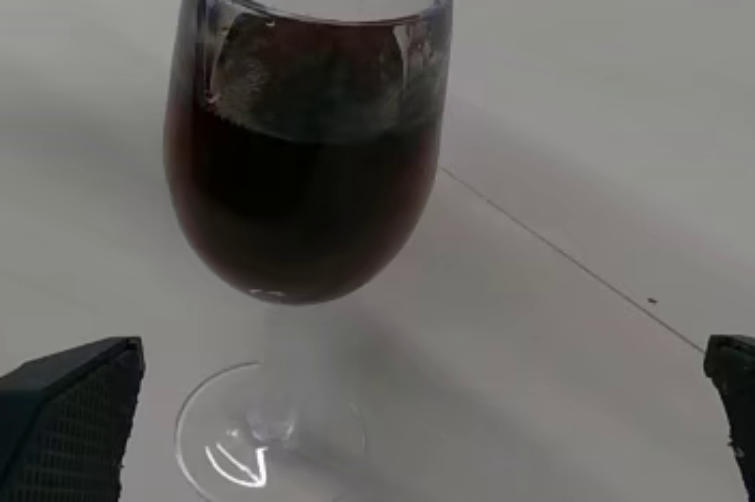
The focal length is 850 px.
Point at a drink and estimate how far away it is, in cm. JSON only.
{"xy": [303, 198], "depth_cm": 19.7}
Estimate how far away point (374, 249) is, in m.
0.215
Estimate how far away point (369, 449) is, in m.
0.288
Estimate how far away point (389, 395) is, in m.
0.307
